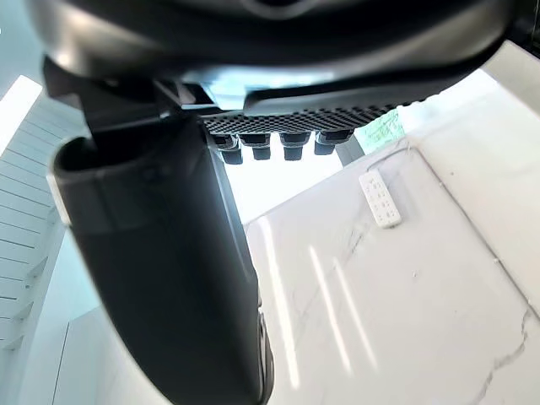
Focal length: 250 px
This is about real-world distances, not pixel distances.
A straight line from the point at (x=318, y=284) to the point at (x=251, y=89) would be 34.5 inches long.
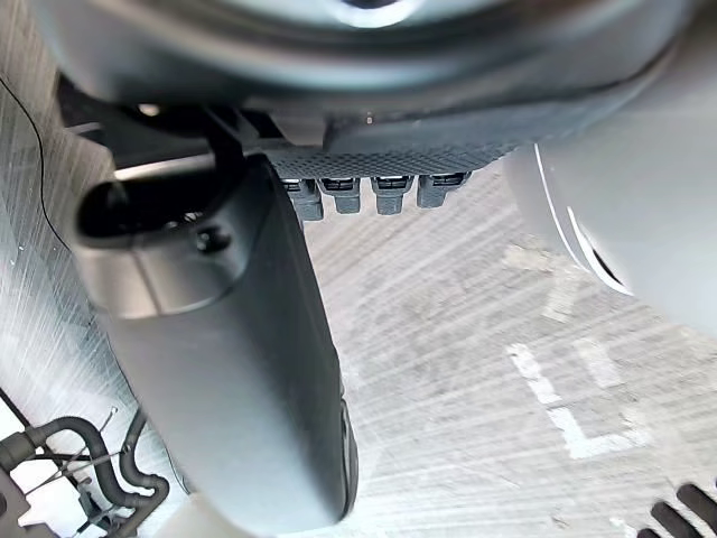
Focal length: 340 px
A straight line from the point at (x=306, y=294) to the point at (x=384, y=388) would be 35.1 inches long.
